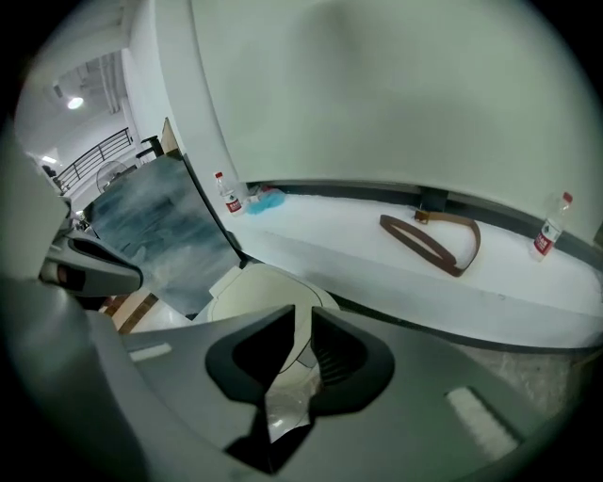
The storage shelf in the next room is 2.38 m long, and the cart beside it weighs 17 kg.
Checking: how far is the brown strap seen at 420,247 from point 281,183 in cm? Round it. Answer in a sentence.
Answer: My estimate is 68 centimetres.
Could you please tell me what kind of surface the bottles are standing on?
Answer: They are standing on a white ledge that runs along a pale wall or panel.
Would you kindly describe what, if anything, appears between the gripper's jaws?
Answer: A shiny, crumpled, pale piece that looks like plastic appears between the jaws, though it is unclear whether it is being gripped.
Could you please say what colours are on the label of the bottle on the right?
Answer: Red and white
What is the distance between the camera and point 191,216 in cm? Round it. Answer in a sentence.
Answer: Its depth is about 61 centimetres.
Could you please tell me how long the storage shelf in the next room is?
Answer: 2.38 m
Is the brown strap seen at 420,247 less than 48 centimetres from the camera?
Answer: Yes
